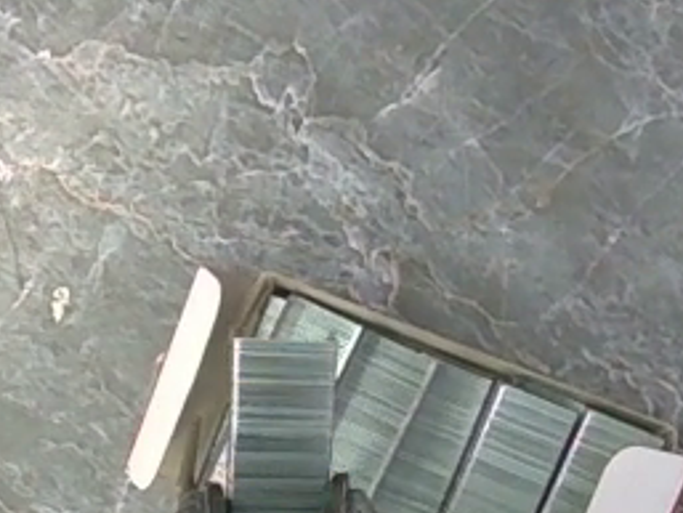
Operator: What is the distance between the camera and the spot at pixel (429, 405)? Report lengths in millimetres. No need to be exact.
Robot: Around 179 mm.
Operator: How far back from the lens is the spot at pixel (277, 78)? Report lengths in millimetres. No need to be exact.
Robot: Maybe 191 mm.
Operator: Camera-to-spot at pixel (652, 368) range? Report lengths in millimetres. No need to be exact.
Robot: Its depth is about 186 mm.
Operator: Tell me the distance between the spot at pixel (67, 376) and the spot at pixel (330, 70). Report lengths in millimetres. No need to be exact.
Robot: Just about 67 mm.
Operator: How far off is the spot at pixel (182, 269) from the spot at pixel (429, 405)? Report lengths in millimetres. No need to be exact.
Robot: Best guess: 47 mm.
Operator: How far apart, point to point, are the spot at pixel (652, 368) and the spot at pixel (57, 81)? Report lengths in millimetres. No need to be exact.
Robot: approx 108 mm
